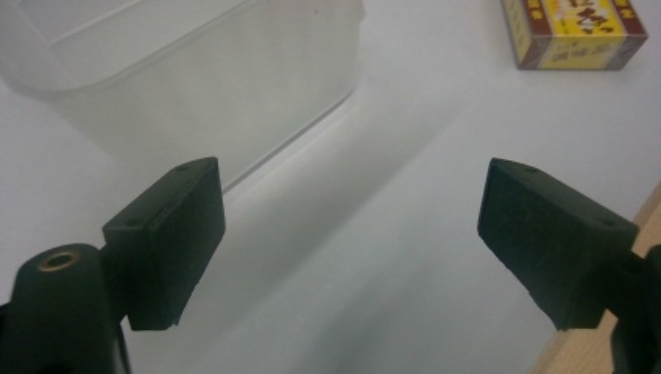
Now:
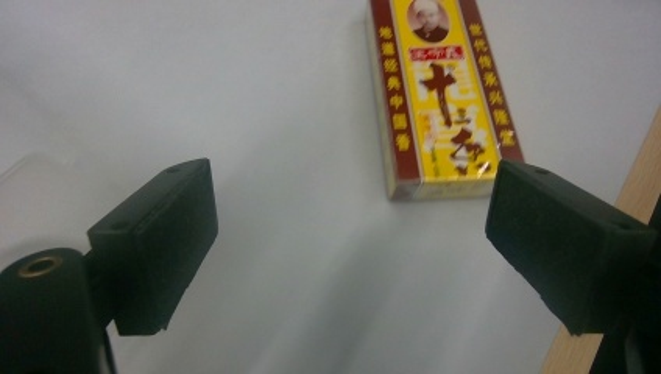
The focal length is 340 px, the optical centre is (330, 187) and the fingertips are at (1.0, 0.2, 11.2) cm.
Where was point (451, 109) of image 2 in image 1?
out of view
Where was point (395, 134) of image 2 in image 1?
[529, 10]
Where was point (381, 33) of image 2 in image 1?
out of view
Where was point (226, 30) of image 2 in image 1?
out of view
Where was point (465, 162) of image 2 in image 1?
[590, 26]
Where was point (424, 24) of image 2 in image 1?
out of view
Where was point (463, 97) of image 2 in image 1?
out of view
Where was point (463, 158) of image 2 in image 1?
[589, 24]
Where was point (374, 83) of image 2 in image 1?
out of view
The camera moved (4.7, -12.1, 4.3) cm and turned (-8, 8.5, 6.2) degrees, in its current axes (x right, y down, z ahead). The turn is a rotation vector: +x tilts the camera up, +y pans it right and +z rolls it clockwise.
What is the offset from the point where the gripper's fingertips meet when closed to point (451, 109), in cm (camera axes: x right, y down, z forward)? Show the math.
Match in image 1: out of view, so can't triangulate
Depth by eye ≈ 16.1 cm
Right of the camera = (x - centre x) * depth / focal length = (451 - 330) * 16.1 / 340 = 5.7 cm
Down from the camera = (y - centre y) * depth / focal length = (109 - 187) * 16.1 / 340 = -3.7 cm
From the fingertips = (right, down, depth) - fingertips = (5.7, -3.7, 16.1) - (1.0, 0.2, 11.2) = (4.7, -3.9, 4.9) cm
Is that point where the fingertips would close? no
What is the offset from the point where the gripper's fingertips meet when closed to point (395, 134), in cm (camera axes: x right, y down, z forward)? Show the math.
Match in image 1: (529, 10)
Lens distortion: small
Corrected for the turn = (529, 10) rotated by (8, -8.5, -6.2) degrees = (458, -59)
Parallax in y = -59 - 134 = -193 px
Pixels from centre = -59 - 187 = -246 px
Depth = (focal length * move down - pixels from centre * move ahead) / parallax = (340 * (-12.1) - (-246) * 4.3) / (-193) = (-4114 - (-1057.8)) / (-193) = -3056.2 / (-193) = 15.8 cm
Right of the camera = (x - centre x) * depth / focal length = (395 - 330) * 15.8 / 340 = 3.0 cm
Down from the camera = (y - centre y) * depth / focal length = (134 - 187) * 15.8 / 340 = -2.5 cm
From the fingertips = (right, down, depth) - fingertips = (3.0, -2.5, 15.8) - (1.0, 0.2, 11.2) = (2.0, -2.7, 4.6) cm
Is that point where the fingertips would close? no
